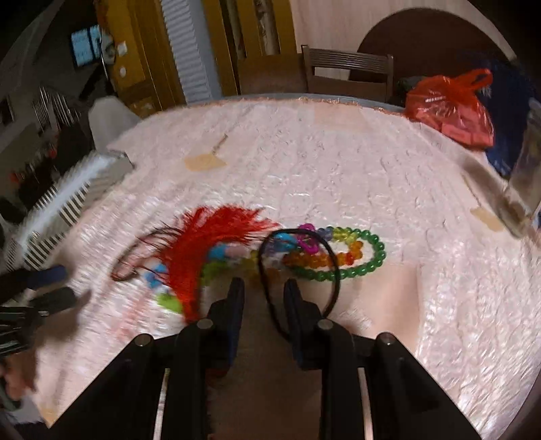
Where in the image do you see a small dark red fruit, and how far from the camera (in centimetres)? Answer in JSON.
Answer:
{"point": null, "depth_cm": null}
